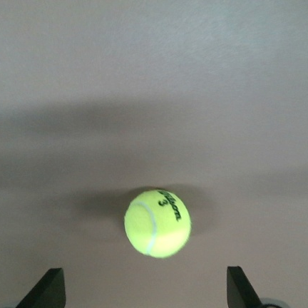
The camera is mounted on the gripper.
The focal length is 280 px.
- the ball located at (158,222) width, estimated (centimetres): 6.4
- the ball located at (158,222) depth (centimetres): 25.4
